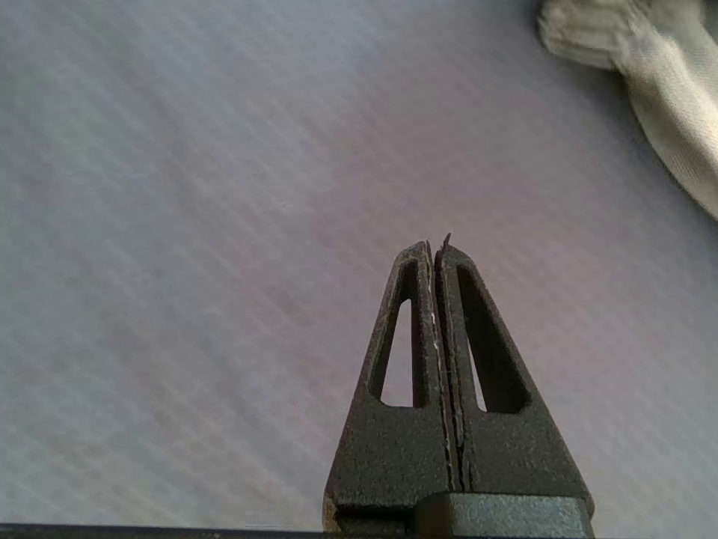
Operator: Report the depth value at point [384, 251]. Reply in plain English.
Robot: 192 mm or so.
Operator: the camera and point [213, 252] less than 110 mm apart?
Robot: No.
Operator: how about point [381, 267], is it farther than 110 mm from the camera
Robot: Yes.
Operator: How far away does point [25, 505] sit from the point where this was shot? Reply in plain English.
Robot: I'd say 170 mm.
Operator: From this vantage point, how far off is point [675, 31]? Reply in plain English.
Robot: Maybe 190 mm.
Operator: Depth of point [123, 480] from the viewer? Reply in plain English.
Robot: The depth is 171 mm.
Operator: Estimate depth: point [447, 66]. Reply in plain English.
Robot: Close to 207 mm.
